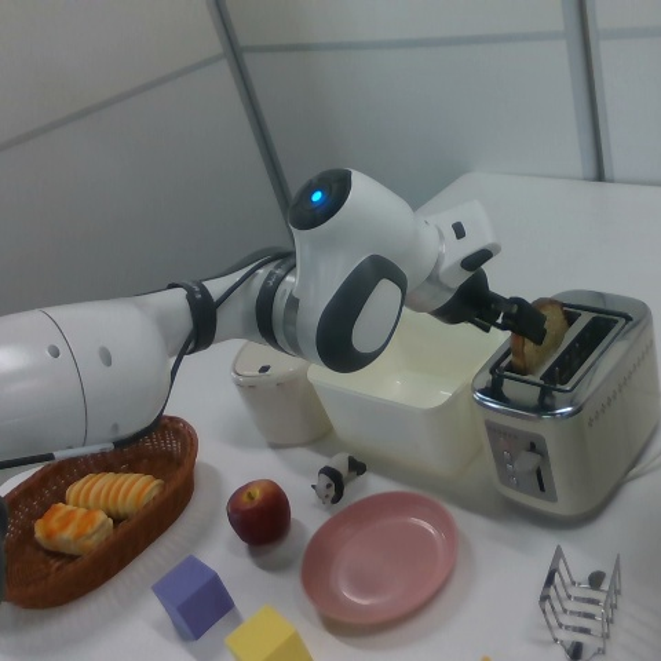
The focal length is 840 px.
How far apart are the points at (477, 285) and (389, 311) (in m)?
0.148
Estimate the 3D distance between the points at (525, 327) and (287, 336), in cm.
26.9
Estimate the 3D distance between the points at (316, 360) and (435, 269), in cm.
14.9
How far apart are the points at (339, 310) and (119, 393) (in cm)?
21.3
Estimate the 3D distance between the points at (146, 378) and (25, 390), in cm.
8.1
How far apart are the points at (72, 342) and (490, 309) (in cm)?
44.8
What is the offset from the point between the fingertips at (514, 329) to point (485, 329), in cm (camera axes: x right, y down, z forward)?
-3.4, 0.0, 2.1
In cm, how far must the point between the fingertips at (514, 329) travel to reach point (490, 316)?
9.9
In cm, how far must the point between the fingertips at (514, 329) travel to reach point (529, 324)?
9.9
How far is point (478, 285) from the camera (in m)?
0.882
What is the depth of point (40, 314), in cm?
58.8
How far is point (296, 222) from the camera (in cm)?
74.1
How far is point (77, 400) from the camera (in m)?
0.572
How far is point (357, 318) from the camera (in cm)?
73.7
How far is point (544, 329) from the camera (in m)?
0.965
